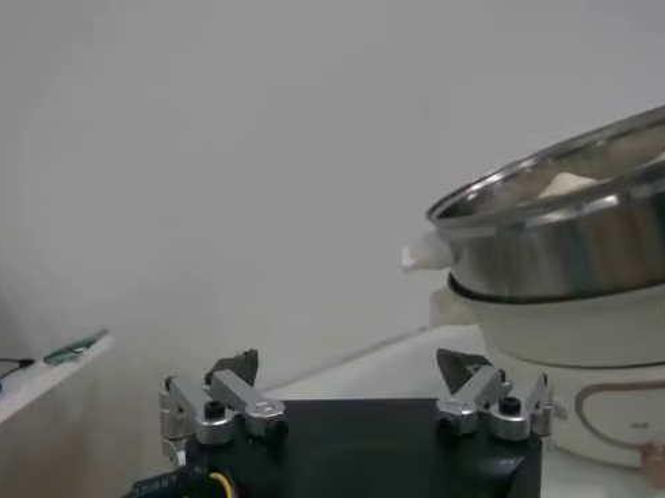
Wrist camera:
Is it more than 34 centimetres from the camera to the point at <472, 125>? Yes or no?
yes
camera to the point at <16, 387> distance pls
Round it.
approx. 52 centimetres
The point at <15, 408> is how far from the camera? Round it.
approx. 48 centimetres
